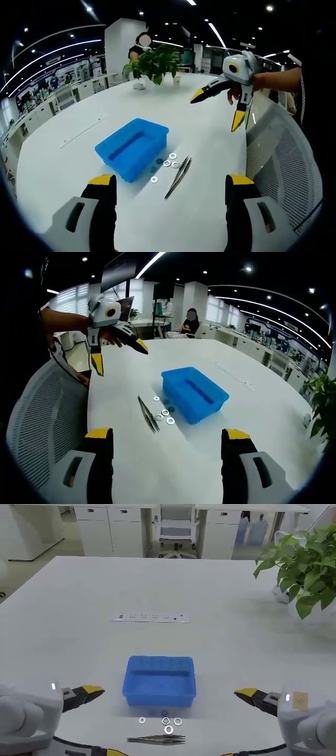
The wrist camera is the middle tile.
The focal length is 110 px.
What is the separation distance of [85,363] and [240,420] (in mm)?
2682

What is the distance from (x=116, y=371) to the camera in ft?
1.31

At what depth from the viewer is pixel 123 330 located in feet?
0.83

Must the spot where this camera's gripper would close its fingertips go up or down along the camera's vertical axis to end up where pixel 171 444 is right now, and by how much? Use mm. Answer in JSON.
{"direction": "down", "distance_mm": 68}

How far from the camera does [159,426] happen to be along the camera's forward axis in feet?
0.75

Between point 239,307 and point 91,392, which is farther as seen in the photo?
point 239,307

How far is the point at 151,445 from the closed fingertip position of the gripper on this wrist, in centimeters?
10.0

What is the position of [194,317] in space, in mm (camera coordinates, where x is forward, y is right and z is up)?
(2127, 545, 1391)

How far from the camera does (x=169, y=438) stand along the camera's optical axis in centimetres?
20.8

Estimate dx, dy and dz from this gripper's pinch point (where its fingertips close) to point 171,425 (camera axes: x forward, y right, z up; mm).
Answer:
(110, 1, -40)

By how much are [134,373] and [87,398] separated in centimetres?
19.5

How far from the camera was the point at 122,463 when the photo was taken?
146 mm

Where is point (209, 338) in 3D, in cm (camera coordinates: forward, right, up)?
(304.5, 122.6, 127.6)

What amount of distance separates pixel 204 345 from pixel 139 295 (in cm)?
383.4

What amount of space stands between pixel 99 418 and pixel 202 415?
0.780 ft

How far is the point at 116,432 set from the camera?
200 mm

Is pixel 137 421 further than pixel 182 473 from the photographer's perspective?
Yes

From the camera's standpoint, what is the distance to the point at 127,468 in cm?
14.0

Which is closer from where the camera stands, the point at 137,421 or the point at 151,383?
the point at 137,421

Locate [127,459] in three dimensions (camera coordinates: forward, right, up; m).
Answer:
(0.156, -0.077, -0.146)

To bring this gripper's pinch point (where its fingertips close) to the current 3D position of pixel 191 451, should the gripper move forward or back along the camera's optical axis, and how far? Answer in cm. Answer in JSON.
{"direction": "forward", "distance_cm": 5.9}

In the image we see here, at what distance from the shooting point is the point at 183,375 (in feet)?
1.20

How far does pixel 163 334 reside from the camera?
93.58 inches

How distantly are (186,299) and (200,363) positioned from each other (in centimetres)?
429.1

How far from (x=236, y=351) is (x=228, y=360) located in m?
0.40

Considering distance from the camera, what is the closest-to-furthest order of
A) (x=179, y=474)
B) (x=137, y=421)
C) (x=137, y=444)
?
(x=179, y=474)
(x=137, y=444)
(x=137, y=421)

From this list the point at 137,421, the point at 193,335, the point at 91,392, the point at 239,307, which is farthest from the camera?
the point at 239,307
